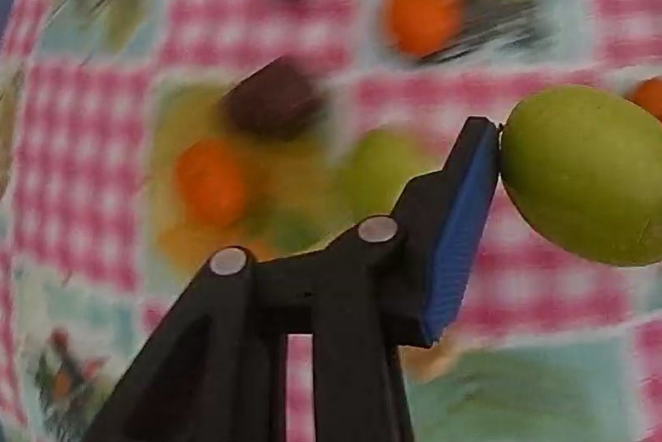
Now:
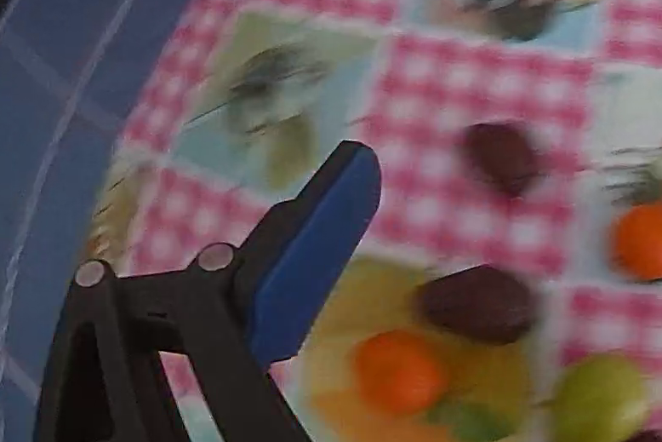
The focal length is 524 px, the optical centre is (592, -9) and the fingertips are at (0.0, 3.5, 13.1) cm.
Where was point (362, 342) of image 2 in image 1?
[179, 159]
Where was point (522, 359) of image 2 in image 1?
[314, 152]
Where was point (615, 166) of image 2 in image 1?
out of view
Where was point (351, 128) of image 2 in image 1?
out of view
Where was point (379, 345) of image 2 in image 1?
[191, 156]
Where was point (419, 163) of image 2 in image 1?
out of view
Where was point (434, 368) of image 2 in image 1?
[234, 168]
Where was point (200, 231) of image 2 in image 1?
[62, 110]
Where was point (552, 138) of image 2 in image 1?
out of view
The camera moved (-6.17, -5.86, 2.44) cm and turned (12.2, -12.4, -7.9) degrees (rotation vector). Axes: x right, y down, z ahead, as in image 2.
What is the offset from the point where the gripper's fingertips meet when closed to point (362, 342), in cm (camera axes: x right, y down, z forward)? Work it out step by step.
Match in image 1: (179, 159)
Lens distortion: too large to triangulate
Estimated depth ~ 17.2 cm
Right of the camera ~ -9.9 cm
Down from the camera ~ 15.1 cm
Offset = (right, down, depth) - fingertips = (-9.9, 15.1, 17.2) - (0.0, 3.5, 13.1) = (-9.9, 11.6, 4.1) cm
Is that point where the fingertips would close? no
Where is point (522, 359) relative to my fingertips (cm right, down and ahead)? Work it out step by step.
Match in image 1: (314, 152)
Lens distortion: too large to triangulate
Estimated depth ~ 19.4 cm
Right of the camera ~ -3.2 cm
Down from the camera ~ 16.7 cm
Offset = (right, down, depth) - fingertips = (-3.2, 16.7, 19.4) - (0.0, 3.5, 13.1) = (-3.2, 13.2, 6.3) cm
Is that point where the fingertips would close? no
